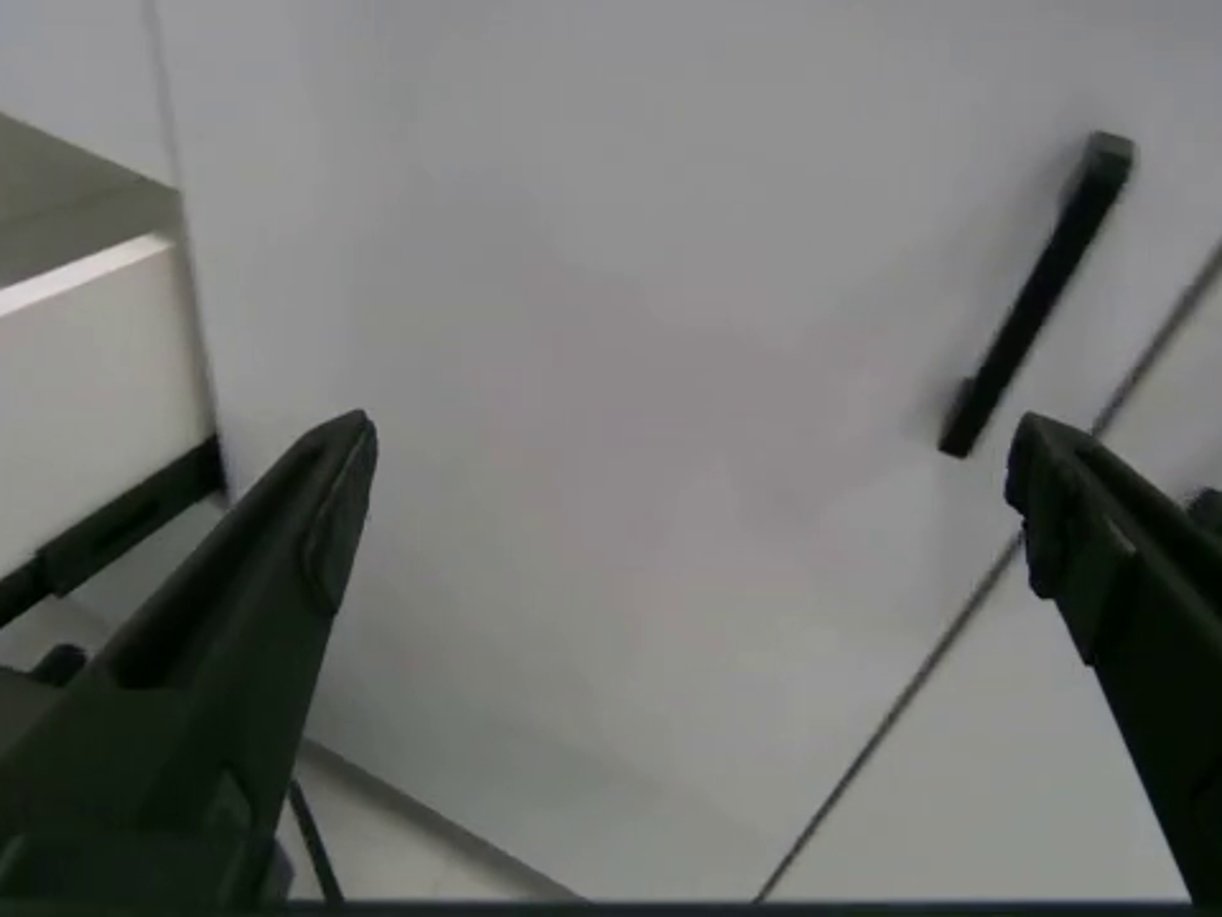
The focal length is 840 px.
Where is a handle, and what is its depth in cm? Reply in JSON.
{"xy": [1111, 151], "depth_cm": 21.1}
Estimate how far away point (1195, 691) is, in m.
0.08
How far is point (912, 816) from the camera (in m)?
0.41
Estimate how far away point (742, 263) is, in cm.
28.2
